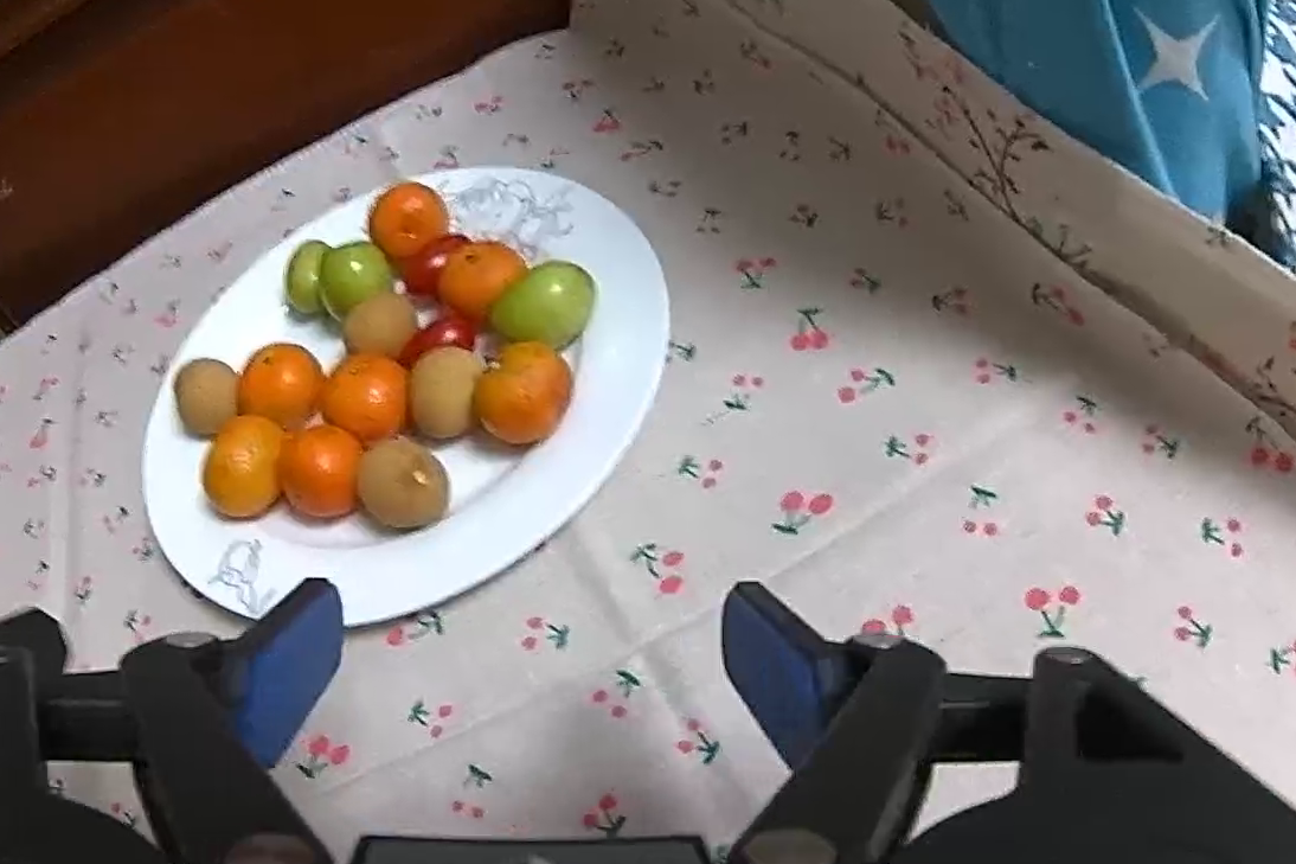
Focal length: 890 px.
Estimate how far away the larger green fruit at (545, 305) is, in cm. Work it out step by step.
Real size ≈ 2.7 cm
Opposite edges: (519, 279), (576, 337)
Size in the image = √((576 − 519)² + (337 − 279)²) = 81 px
Distance from the camera = focal length × real size / size in the image = 890 × 2.7 / 81 = 29.7 cm
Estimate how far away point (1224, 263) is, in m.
0.164
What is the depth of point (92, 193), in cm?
44.4
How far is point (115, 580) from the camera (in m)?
0.306
